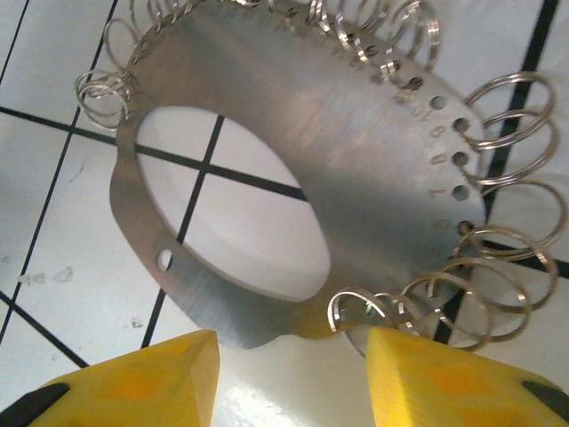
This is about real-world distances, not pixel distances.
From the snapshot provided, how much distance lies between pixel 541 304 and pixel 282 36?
0.122 metres

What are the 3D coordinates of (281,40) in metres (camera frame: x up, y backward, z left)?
(0.068, -0.134, 0.001)

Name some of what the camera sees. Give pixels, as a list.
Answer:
- keyring (356,151)

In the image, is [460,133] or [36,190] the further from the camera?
[36,190]

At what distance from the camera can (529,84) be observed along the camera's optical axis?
0.095 m

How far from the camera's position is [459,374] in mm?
70

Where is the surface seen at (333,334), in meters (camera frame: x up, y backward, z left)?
(-0.036, -0.107, -0.015)

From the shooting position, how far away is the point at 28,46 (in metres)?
0.227

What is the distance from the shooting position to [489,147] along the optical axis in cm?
9.7

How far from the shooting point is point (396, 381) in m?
0.070

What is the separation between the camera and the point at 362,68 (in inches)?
4.61

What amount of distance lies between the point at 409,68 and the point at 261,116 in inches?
2.12

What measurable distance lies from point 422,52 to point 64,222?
0.180 metres

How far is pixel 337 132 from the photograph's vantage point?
4.64 inches

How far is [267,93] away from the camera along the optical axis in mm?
134

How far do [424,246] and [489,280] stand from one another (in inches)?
0.71

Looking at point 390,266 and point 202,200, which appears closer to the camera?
point 390,266
